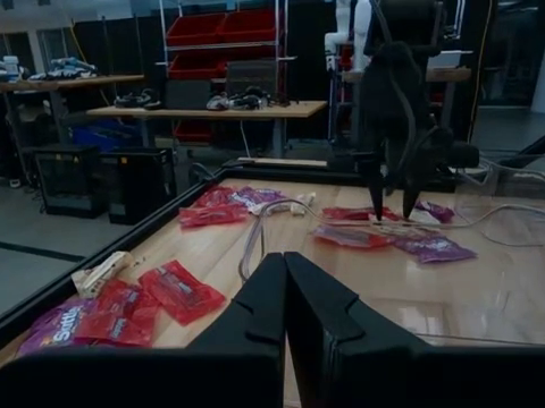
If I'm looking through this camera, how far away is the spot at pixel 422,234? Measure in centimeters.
53.4 cm
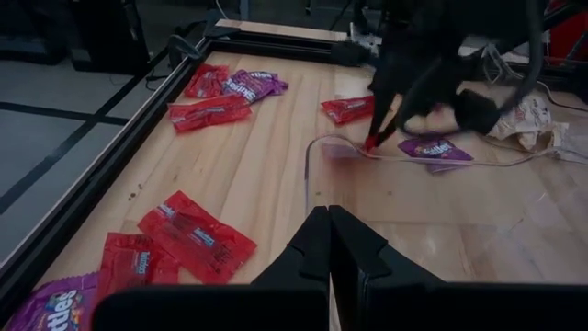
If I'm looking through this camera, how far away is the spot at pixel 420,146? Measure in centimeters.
41.3 cm
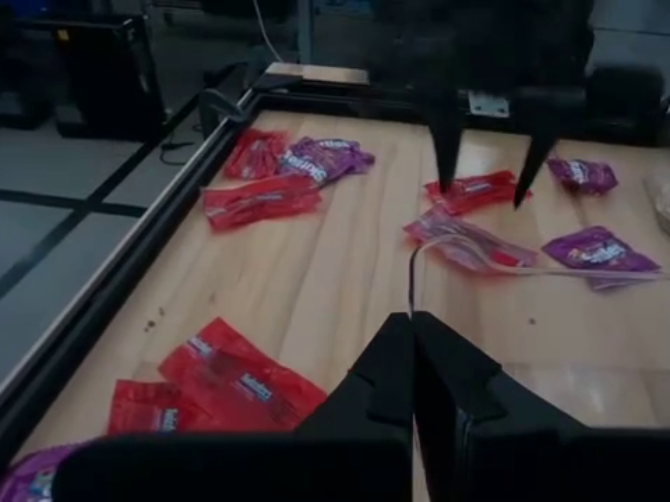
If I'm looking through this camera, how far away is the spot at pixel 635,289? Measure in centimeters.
36.8 cm
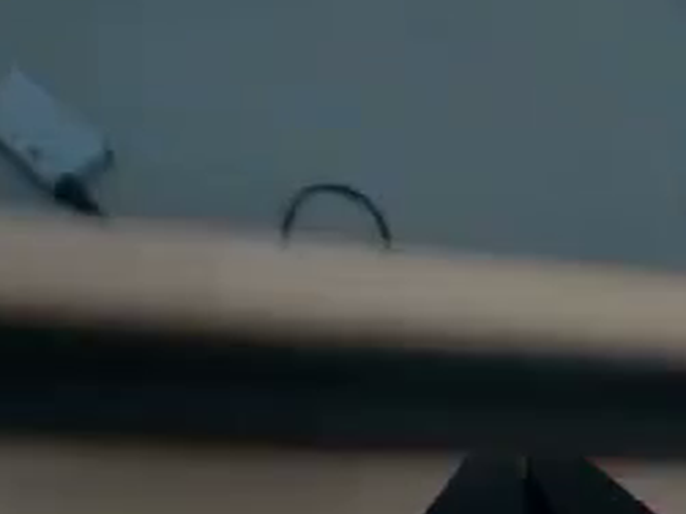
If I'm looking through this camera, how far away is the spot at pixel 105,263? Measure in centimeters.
16.2 cm
